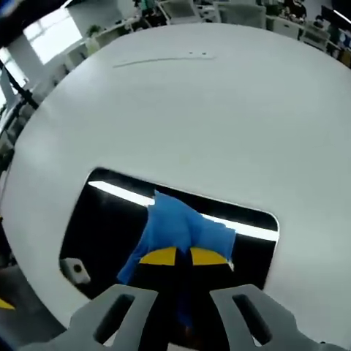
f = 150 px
Can you measure the blue cleaning cloth at (177, 230) to the spot at (149, 191)?
about 59 mm
How much distance lies between the spot at (44, 209) and the spot at (147, 189), point to point?
about 198 mm
What is the distance between the camera and the blue cleaning cloth at (177, 230)?
about 114 mm
Can you measure the spot at (204, 215) to the spot at (109, 171)?
about 124 mm
